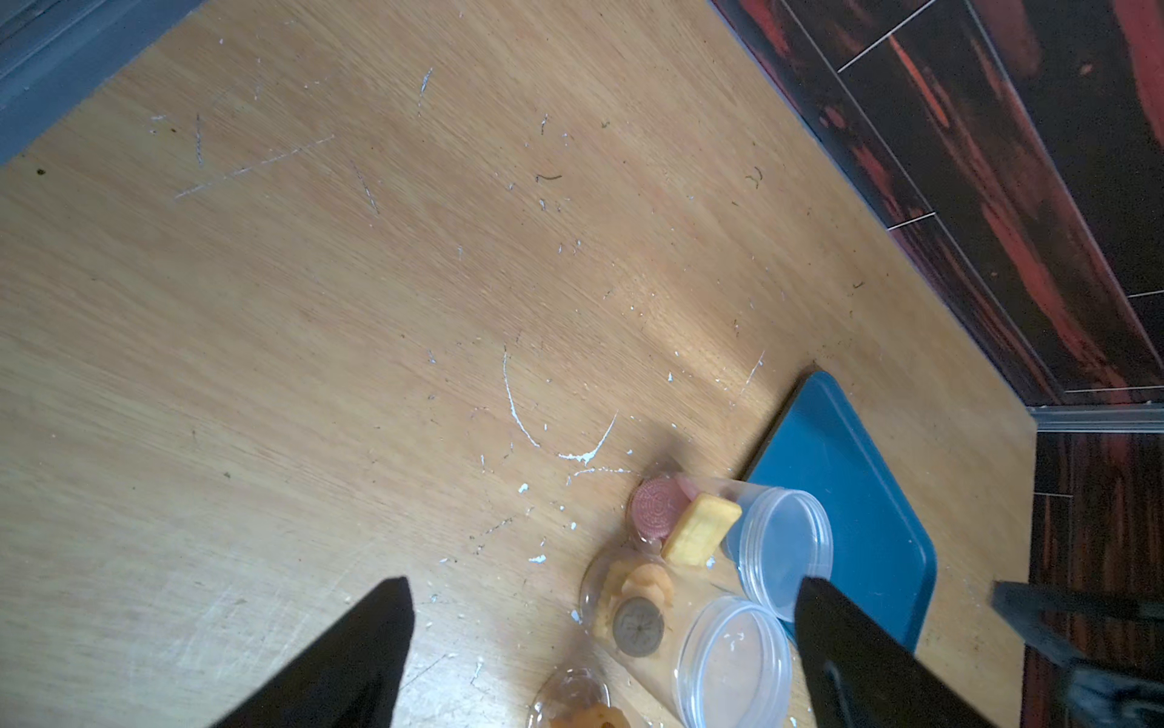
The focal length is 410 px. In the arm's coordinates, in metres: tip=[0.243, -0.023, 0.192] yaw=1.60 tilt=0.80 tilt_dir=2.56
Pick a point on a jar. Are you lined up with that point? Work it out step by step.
Jar: at (701, 643)
Where the gripper would land if it went straight down: (444, 500)
Gap right in the picture: about 0.102 m
Gap up in the picture: about -0.057 m
Picture right, in the arm's axes = (cos(yaw), sin(yaw)) = (cos(1.60), sin(1.60)) = (-0.029, 1.000)
Picture up, in the arm's axes = (-sin(yaw), cos(yaw)) = (-1.000, -0.029)
Move = gap right * picture right + gap up * picture up = 0.102 * (-0.029, 1.000) + (-0.057) * (-1.000, -0.029) = (0.054, 0.104) m
Target = tip + move = (0.243, -0.023) + (0.054, 0.104) = (0.297, 0.081) m
Length of the move = sqrt(0.054^2 + 0.104^2) = 0.117 m
Lined up (within 0.02 m)? 0.117 >= 0.02, so no
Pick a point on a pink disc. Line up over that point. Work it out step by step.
Pink disc: at (661, 502)
Where the gripper would land if it went straight down: (444, 500)
Gap right in the picture: about 0.148 m
Gap up in the picture: about -0.007 m
Picture right, in the arm's axes = (cos(yaw), sin(yaw)) = (cos(1.60), sin(1.60)) = (-0.029, 1.000)
Picture up, in the arm's axes = (-sin(yaw), cos(yaw)) = (-1.000, -0.029)
Move = gap right * picture right + gap up * picture up = 0.148 * (-0.029, 1.000) + (-0.007) * (-1.000, -0.029) = (0.003, 0.148) m
Target = tip + move = (0.243, -0.023) + (0.003, 0.148) = (0.246, 0.125) m
Length of the move = sqrt(0.003^2 + 0.148^2) = 0.148 m
Lined up already (within 0.02 m)? 0.148 >= 0.02, so no
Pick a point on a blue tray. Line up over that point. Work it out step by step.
Blue tray: at (818, 456)
Where the gripper would land if it went straight down: (444, 500)
Gap right in the picture: about 0.367 m
Gap up in the picture: about 0.019 m
Picture right, in the arm's axes = (cos(yaw), sin(yaw)) = (cos(1.60), sin(1.60)) = (-0.029, 1.000)
Picture up, in the arm's axes = (-sin(yaw), cos(yaw)) = (-1.000, -0.029)
Move = gap right * picture right + gap up * picture up = 0.367 * (-0.029, 1.000) + 0.019 * (-1.000, -0.029) = (-0.030, 0.366) m
Target = tip + move = (0.243, -0.023) + (-0.030, 0.366) = (0.213, 0.343) m
Length of the move = sqrt((-0.030)^2 + 0.366^2) = 0.367 m
Lined up already (within 0.02 m)? 0.367 >= 0.02, so no
